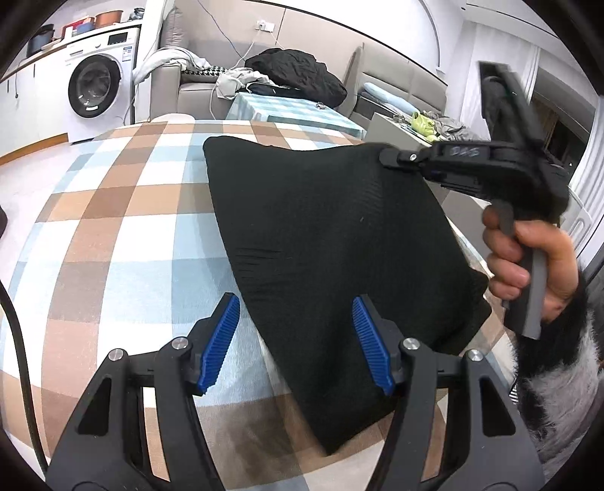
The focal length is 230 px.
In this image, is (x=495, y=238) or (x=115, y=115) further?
(x=115, y=115)

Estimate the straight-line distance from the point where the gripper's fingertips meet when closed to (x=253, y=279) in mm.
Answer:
69

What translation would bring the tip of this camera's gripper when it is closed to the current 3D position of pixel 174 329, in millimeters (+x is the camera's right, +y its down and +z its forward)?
(-95, 37, 25)

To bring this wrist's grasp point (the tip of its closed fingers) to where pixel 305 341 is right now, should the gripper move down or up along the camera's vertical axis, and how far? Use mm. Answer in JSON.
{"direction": "down", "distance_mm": 41}

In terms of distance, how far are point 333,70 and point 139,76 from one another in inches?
78.09

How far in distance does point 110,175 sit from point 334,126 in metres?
1.11

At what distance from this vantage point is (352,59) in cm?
202.5

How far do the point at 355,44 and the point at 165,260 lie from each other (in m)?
2.89

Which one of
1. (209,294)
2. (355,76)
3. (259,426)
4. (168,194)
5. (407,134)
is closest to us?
(259,426)

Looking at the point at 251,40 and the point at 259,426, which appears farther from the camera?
the point at 251,40

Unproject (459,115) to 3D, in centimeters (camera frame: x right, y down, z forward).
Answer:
(257.6, -192.4, 259.6)

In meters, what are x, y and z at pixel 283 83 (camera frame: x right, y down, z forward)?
(-0.090, -1.135, 1.438)

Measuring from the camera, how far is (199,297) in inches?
7.20

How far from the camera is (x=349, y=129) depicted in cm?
117.0

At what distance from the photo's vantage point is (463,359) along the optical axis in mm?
61

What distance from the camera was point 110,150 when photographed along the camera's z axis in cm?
31.3

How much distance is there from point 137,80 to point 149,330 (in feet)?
5.52

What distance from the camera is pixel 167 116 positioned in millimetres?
1282

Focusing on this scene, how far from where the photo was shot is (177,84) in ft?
3.81

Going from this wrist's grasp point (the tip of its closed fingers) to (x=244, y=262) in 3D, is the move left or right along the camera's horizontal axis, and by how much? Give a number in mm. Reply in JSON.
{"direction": "left", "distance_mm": 44}

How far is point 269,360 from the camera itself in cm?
16.2

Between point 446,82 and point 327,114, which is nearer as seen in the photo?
point 327,114

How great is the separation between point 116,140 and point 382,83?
9.587ft

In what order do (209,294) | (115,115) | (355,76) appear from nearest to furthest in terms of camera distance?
(209,294) → (115,115) → (355,76)

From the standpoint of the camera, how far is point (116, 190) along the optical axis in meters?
0.24

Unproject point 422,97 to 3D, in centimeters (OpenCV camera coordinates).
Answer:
(177.9, -197.6, 247.2)

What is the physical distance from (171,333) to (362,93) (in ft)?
9.65
